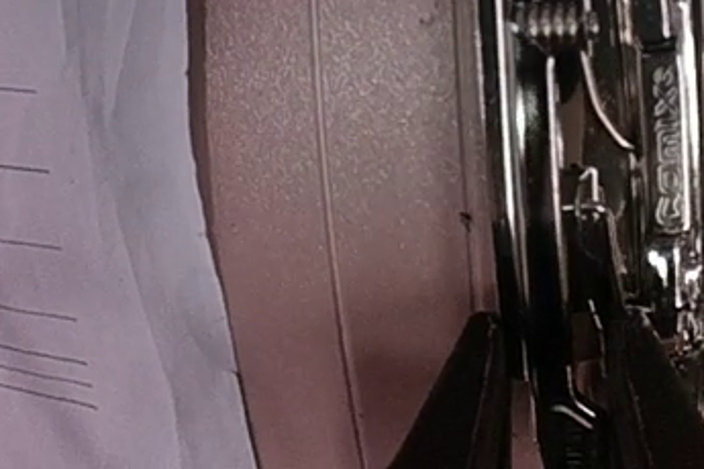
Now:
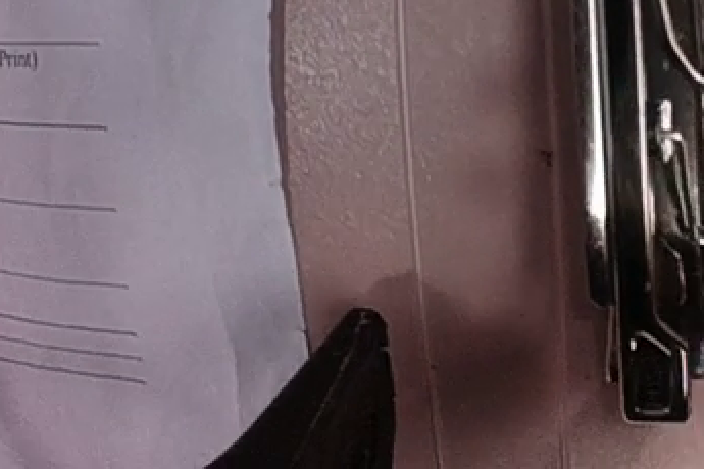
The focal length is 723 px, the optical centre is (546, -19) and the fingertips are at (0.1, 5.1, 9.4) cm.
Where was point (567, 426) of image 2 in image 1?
out of view
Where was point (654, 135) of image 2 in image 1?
[572, 208]
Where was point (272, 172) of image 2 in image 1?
[198, 223]
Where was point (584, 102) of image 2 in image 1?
[494, 178]
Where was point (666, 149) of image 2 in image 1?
[587, 221]
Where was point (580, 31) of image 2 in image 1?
[489, 104]
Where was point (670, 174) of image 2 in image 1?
[593, 242]
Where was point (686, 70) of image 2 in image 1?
[612, 135]
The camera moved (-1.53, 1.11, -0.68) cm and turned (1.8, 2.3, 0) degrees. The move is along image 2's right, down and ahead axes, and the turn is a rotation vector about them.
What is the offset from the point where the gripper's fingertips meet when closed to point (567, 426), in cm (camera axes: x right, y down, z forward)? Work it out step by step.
In image 1: out of view, so can't triangulate
Depth by eye ≈ 10.3 cm
Right of the camera ≈ 0.3 cm
Down from the camera ≈ 7.3 cm
Offset = (right, down, depth) − fingertips = (0.3, 7.3, 10.3) − (0.1, 5.1, 9.4) = (0.2, 2.2, 0.9) cm
Would closing now pinch that exact spot? no
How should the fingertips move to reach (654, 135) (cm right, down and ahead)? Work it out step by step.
In image 1: (572, 208)
Lens distortion: small
Without the rotation = (572, 208) rotated by (-1.8, -2.3, 0) degrees = (543, 233)
Disparity in x = 543 − 654 = -111 px
Pixels from centre = 543 − 546 = -3 px
Depth = (focal length × move right − pixels from centre × move ahead) / disparity = (723 × (-1.53) − (-3) × (-0.68)) / (-111) = (-1106.19 − 2.04) / (-111) = -1108.23 / (-111) = 10.0 cm
Right of the camera = (x − centre x) × depth / focal length = (654 − 546) × 10.0 / 723 = 1.5 cm
Down from the camera = (y − centre y) × depth / focal length = (135 − (-19)) × 10.0 / 723 = 2.1 cm
Offset = (right, down, depth) − fingertips = (1.5, 2.1, 10.0) − (0.1, 5.1, 9.4) = (1.4, -3.0, 0.6) cm
Would closing now pinch that exact spot? no
